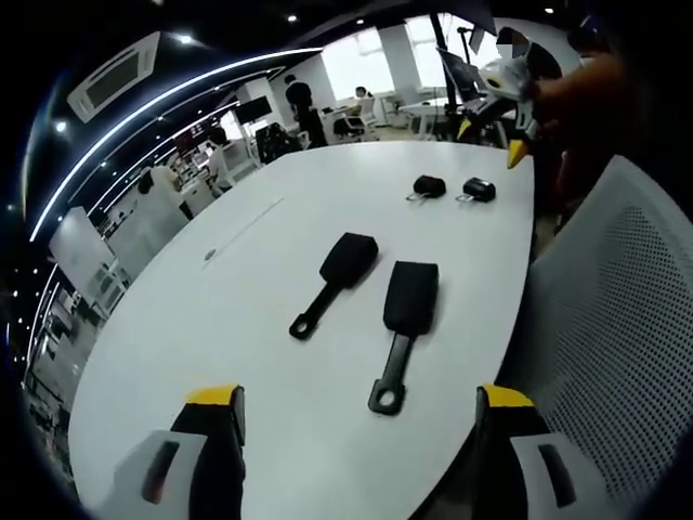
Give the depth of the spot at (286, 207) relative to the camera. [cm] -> 51.6
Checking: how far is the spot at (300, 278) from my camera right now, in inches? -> 12.6
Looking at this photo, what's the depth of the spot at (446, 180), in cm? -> 41.2
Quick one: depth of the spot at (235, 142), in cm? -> 261.4
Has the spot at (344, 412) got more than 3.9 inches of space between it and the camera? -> yep
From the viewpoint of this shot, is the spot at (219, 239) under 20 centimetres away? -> nope
